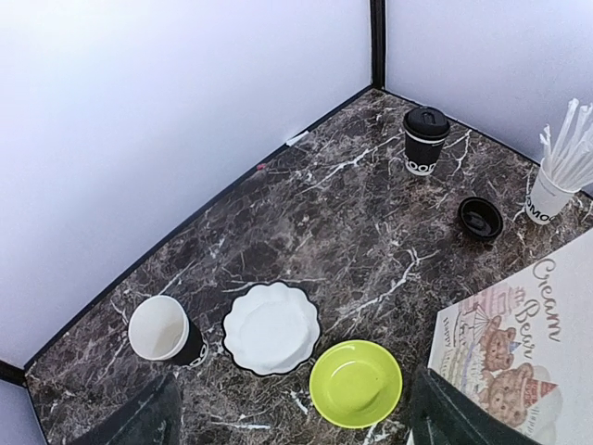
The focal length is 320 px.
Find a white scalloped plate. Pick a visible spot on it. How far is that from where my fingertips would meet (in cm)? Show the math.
Where the fingertips would meet: pixel (296, 392), depth ≈ 9.2 cm
White scalloped plate: pixel (271, 325), depth ≈ 44.9 cm
Ahead = object depth - fingertip depth = 44.9 - 9.2 = 35.7 cm
Right of the fingertips ≈ -2.9 cm
Down from the fingertips ≈ 9.5 cm
Straight-line distance = √(ahead² + right² + down²) = √(35.7² + (-2.9)² + 9.5²) = 37.1 cm
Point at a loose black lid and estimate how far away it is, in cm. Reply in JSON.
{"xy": [481, 219], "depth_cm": 50.4}
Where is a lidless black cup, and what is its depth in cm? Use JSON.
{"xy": [165, 329], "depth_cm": 39.7}
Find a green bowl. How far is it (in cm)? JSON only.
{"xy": [355, 383], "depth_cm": 37.9}
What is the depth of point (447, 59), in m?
0.651
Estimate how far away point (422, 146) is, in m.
0.523
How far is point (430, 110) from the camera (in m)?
0.521
